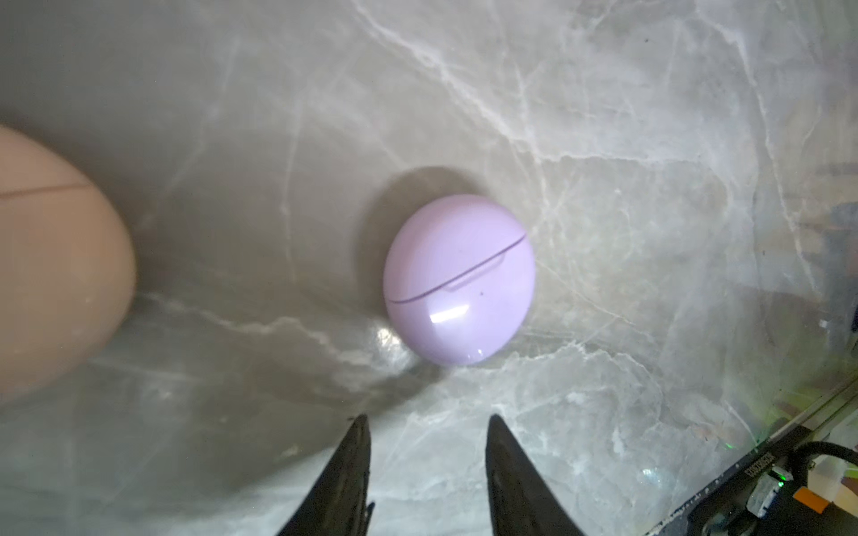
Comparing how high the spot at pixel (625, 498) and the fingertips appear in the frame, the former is lower.
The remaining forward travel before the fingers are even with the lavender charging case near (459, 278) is 0.009 metres.
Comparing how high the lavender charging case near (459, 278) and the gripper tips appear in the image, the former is higher.
